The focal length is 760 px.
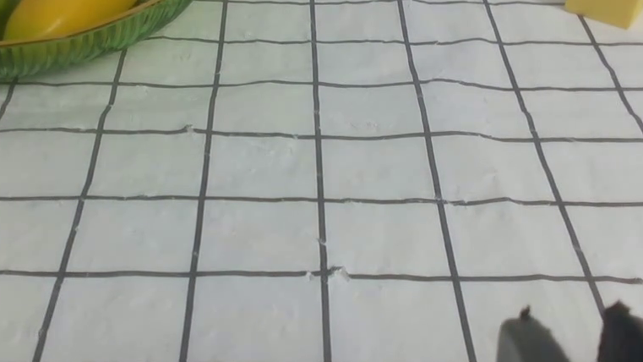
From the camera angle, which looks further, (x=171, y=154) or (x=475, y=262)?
(x=171, y=154)

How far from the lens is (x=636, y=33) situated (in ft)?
1.358

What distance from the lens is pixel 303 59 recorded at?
388 millimetres

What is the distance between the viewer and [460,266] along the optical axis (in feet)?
0.947

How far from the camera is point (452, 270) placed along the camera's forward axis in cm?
28.7

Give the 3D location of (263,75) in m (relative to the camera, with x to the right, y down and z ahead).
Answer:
(-0.029, -0.052, 0.376)

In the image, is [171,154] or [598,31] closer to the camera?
[171,154]

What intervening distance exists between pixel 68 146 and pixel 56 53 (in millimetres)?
48

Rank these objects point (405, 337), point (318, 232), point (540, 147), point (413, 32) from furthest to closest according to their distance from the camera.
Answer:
point (413, 32)
point (540, 147)
point (318, 232)
point (405, 337)

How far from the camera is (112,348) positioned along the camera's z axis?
25.4 centimetres

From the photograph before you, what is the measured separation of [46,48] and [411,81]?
0.172 m

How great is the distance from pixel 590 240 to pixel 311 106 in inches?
5.32

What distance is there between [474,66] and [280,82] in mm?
97

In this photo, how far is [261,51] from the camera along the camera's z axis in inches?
15.43

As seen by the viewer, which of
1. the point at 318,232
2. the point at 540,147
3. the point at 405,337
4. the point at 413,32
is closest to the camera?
the point at 405,337

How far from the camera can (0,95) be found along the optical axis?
35.7 centimetres

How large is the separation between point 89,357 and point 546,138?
215 millimetres

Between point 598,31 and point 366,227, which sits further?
point 598,31

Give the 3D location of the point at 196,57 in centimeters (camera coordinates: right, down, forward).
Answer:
(-6.3, -6.2, 38.6)

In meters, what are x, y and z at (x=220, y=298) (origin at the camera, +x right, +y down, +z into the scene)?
(-0.036, 0.042, 0.272)

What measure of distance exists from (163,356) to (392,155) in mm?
136

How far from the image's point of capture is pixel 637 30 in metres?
0.416

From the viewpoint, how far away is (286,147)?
336 mm
